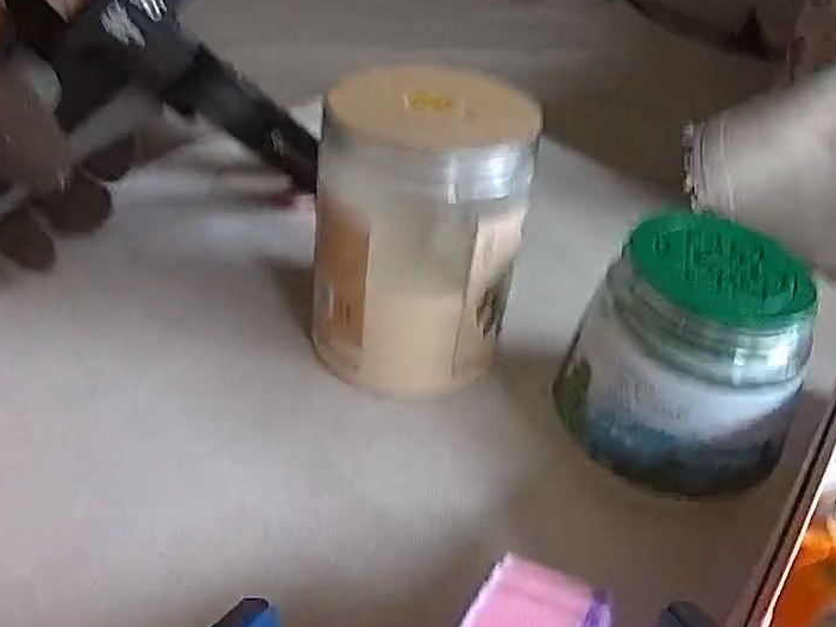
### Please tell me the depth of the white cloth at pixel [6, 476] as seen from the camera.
10.4 inches

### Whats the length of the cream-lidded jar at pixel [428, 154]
4.6 inches

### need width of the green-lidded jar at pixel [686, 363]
2.8 inches

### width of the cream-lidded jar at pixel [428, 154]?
2.7 inches

